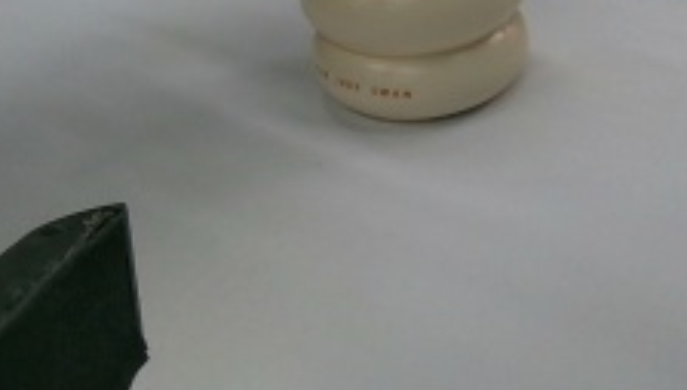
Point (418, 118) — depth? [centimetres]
About 29.2 cm

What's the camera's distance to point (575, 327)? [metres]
About 0.202 m

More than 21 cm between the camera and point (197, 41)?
Yes

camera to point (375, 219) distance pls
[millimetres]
About 254 mm

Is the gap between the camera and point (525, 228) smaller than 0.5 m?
Yes

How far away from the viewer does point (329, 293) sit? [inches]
About 9.0 in

